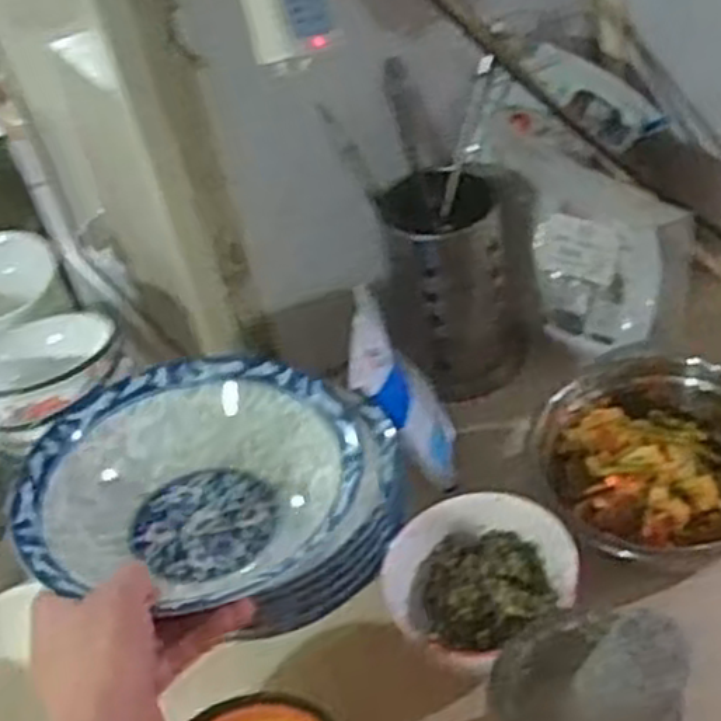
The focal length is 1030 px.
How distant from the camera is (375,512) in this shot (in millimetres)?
702

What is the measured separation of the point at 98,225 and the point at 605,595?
0.621 metres

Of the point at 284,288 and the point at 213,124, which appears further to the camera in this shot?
the point at 284,288

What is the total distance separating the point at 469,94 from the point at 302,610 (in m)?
0.439

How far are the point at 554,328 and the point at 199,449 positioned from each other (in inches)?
13.48

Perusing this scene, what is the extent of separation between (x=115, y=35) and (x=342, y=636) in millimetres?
446

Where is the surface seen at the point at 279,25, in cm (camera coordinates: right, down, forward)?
(-5.0, -20.8, 64.4)

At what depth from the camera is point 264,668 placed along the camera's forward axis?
2.406 feet

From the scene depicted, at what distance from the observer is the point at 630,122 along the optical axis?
2.941 ft

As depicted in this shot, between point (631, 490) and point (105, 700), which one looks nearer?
point (105, 700)

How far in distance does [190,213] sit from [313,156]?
0.101 m

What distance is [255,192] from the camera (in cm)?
79.8

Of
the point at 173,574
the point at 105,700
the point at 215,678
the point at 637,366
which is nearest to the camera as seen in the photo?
the point at 105,700

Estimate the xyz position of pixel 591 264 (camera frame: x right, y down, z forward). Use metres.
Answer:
(0.194, -0.081, 0.850)

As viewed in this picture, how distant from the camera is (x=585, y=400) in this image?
807 millimetres

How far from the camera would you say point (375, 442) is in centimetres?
74.5

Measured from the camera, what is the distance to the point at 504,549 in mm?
716

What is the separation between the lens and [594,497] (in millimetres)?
753

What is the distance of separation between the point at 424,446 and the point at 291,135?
0.252 m

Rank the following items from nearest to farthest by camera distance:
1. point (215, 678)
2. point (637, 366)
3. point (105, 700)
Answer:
point (105, 700) → point (215, 678) → point (637, 366)

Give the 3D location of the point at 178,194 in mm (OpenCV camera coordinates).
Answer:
(-131, -121, 767)

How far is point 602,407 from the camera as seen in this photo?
79.9 cm
